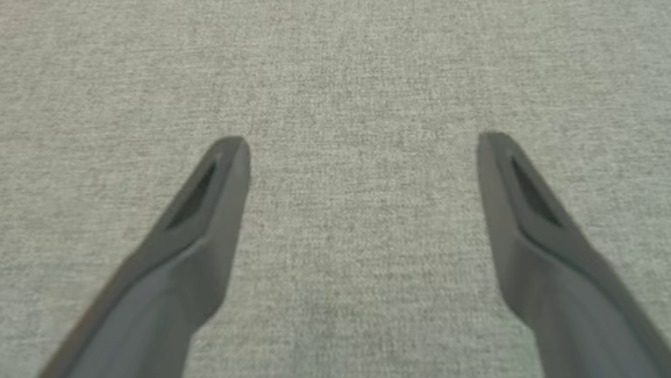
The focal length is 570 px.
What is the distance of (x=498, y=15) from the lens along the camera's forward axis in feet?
0.647

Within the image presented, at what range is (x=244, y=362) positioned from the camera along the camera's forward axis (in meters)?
0.140

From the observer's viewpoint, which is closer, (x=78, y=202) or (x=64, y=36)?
(x=78, y=202)

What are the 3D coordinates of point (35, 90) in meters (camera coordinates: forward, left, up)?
(0.195, 0.103, 0.034)

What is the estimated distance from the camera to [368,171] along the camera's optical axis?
164 millimetres

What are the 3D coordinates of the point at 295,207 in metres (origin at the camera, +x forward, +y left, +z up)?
(0.160, 0.010, -0.005)

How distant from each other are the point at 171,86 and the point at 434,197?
0.311 feet

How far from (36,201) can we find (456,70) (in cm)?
13.4

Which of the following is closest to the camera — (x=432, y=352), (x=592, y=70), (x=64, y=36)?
(x=432, y=352)

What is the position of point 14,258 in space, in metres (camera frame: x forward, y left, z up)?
(0.160, 0.087, -0.019)

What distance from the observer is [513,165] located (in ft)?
0.323

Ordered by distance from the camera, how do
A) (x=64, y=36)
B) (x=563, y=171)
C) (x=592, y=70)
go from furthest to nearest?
(x=64, y=36) > (x=592, y=70) > (x=563, y=171)

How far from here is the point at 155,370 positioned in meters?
0.072

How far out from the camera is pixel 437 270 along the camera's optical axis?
147 millimetres

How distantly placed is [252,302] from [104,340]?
78 millimetres

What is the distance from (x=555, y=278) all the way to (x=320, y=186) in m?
0.090

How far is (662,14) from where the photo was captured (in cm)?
19.2

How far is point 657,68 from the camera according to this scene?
0.584ft

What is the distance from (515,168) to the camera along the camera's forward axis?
9.8 centimetres

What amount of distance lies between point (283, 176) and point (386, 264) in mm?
40

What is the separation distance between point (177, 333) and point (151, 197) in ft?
0.313

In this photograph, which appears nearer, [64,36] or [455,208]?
[455,208]

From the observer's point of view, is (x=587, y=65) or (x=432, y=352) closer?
(x=432, y=352)
